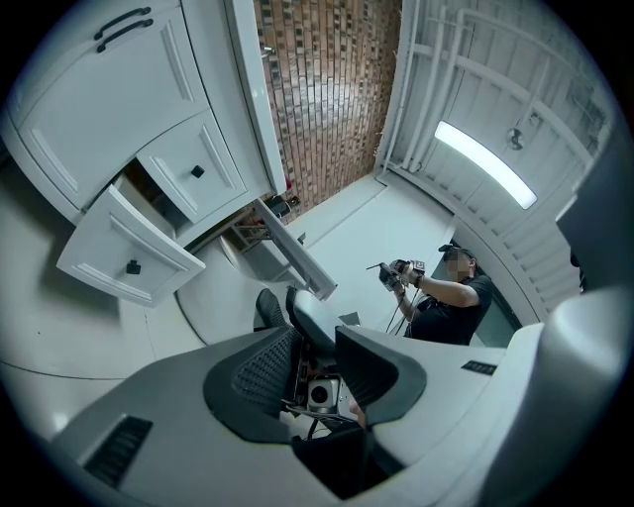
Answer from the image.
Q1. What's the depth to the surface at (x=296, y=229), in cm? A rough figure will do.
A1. Approximately 149 centimeters

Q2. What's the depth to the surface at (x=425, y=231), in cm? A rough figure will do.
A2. Approximately 154 centimeters

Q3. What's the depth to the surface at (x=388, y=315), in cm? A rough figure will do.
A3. Approximately 121 centimeters

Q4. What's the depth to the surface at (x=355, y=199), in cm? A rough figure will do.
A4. Approximately 162 centimeters

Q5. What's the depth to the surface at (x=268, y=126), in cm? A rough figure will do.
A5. Approximately 27 centimeters

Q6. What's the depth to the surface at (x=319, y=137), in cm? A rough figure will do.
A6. Approximately 83 centimeters

